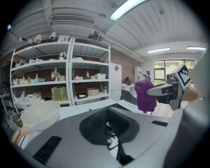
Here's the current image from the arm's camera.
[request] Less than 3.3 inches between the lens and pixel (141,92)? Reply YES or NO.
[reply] NO
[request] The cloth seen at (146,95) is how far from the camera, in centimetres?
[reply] Looks like 16.8 centimetres.
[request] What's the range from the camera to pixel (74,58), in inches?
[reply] Roughly 34.7 inches from the viewpoint.
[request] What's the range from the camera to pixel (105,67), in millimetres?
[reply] It's roughly 1566 millimetres from the lens.
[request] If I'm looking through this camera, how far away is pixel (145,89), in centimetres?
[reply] Estimated at 16.8 centimetres.
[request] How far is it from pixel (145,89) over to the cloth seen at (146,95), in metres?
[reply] Around 0.024 metres, point to point.
